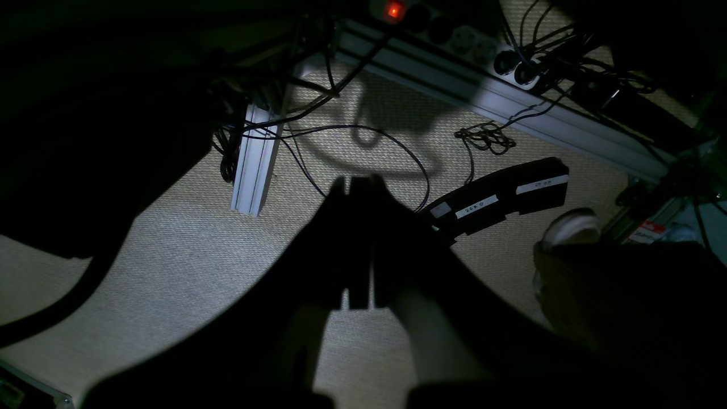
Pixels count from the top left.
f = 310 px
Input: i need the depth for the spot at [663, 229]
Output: Somewhere near 83.2 centimeters.
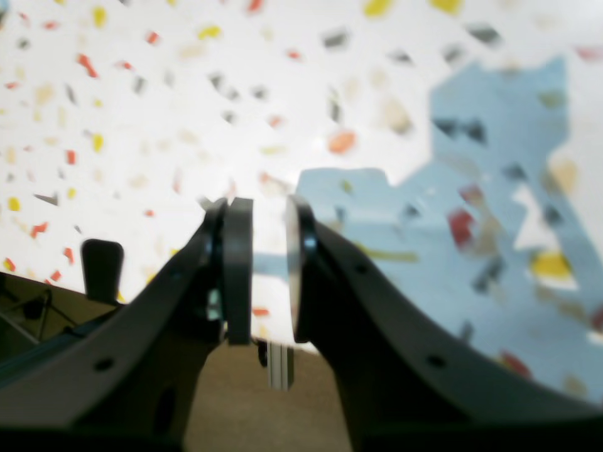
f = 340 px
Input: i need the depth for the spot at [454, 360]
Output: Somewhere near 5.9 centimeters.
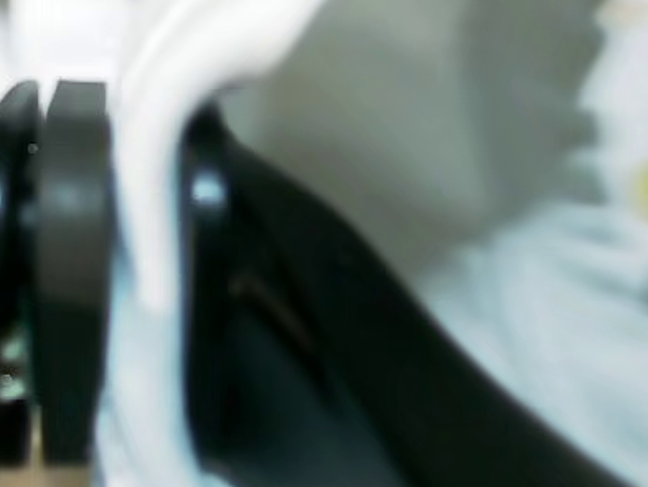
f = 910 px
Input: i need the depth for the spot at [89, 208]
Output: Somewhere near 8.8 centimeters.
